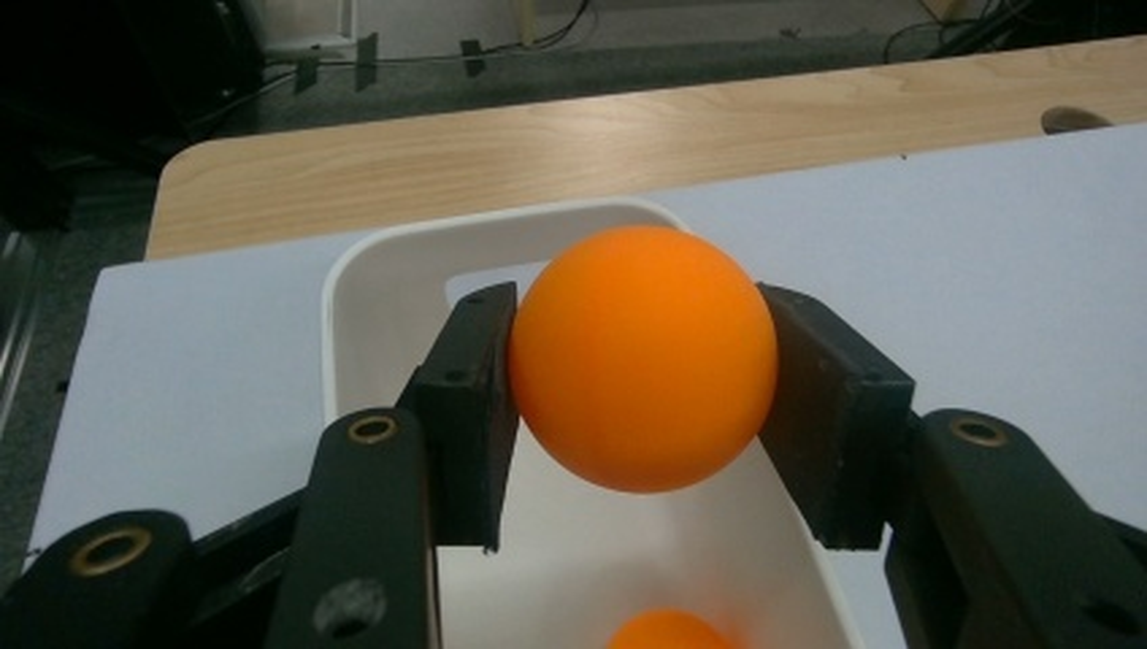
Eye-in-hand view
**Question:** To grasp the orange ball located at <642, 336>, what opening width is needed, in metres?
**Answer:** 0.040 m

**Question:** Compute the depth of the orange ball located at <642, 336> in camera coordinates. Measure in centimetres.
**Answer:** 8.2 cm

